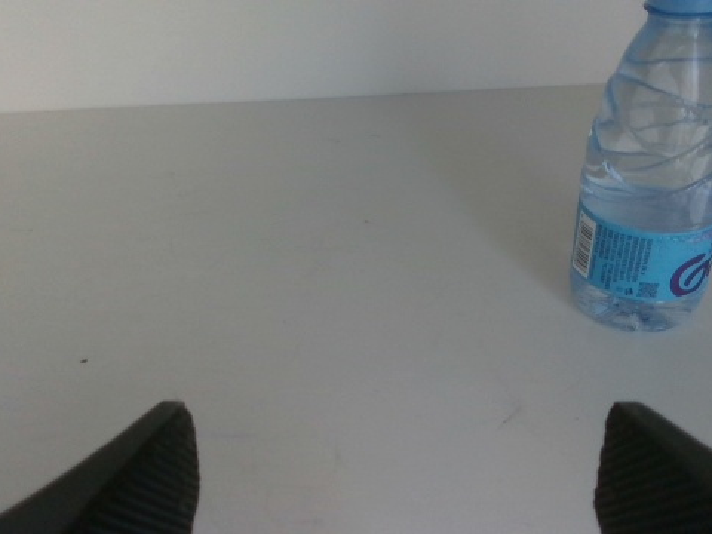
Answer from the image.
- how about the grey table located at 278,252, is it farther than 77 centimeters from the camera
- No
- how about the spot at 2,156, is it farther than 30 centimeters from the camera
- Yes
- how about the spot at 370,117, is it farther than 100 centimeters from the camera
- No
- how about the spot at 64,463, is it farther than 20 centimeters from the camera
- Yes
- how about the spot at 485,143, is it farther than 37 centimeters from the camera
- Yes
